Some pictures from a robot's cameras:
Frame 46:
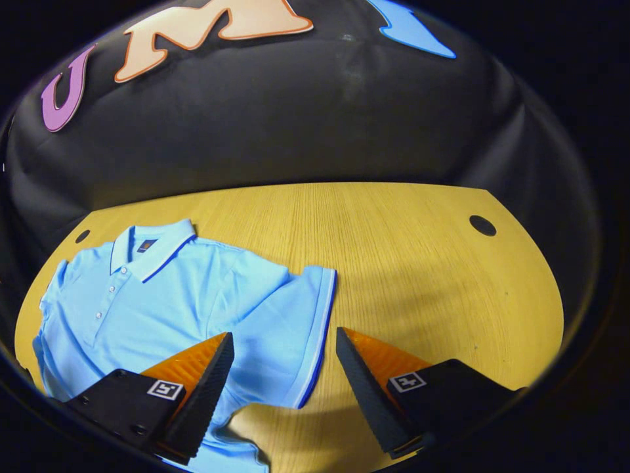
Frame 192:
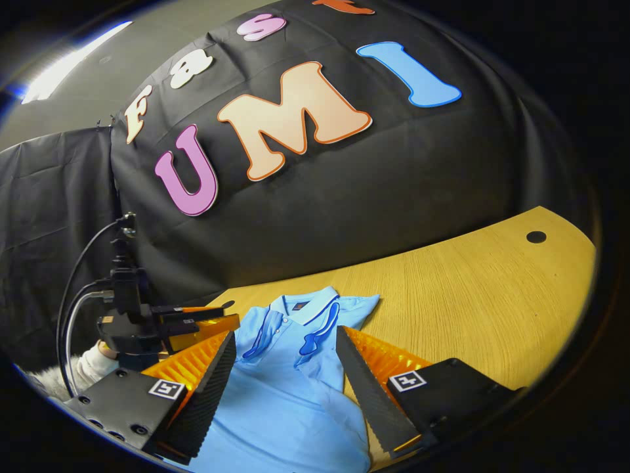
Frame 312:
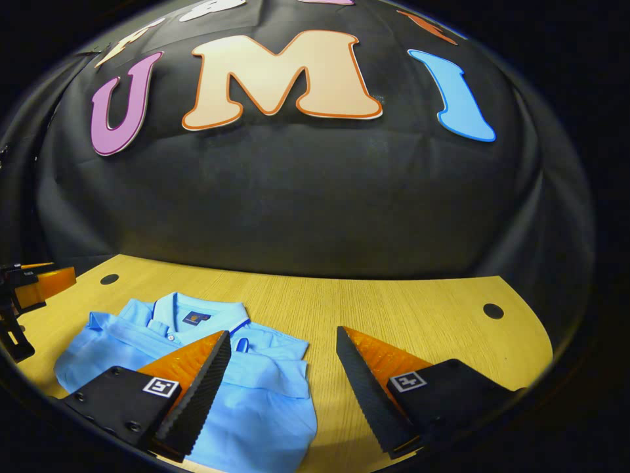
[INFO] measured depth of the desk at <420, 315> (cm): 30.2
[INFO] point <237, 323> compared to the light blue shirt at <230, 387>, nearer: light blue shirt at <230, 387>
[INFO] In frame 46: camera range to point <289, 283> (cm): 20.9
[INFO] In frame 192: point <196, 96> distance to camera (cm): 45.7
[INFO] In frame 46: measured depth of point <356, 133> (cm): 31.6
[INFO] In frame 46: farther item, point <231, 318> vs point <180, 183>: point <180, 183>
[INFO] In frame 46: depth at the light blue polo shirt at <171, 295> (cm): 19.1
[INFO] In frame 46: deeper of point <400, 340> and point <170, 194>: point <170, 194>
